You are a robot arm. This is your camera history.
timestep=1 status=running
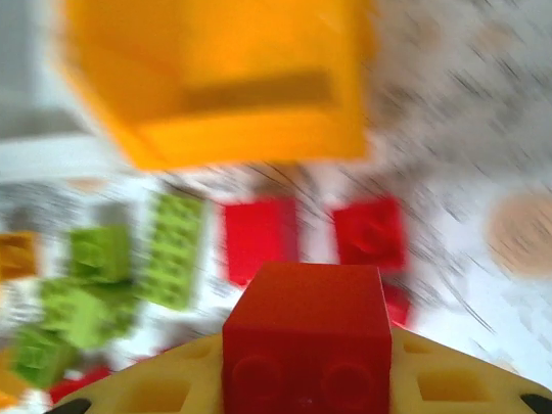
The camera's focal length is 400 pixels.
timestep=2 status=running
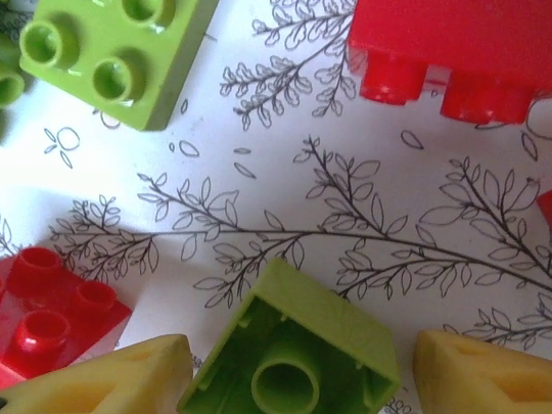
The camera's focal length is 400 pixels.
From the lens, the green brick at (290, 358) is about 7.7 cm away.
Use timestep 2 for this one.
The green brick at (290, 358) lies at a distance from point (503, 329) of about 5.0 cm.
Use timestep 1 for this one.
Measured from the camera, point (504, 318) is 17.4 cm away.
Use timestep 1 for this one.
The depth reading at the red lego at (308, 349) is 6.6 cm.
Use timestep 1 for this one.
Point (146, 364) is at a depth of 7.6 cm.
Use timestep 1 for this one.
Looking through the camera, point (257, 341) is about 6.7 cm away.
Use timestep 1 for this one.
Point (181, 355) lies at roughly 8.0 cm from the camera.
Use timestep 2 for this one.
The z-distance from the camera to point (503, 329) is 8.8 cm.
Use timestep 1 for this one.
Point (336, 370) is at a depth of 6.5 cm.
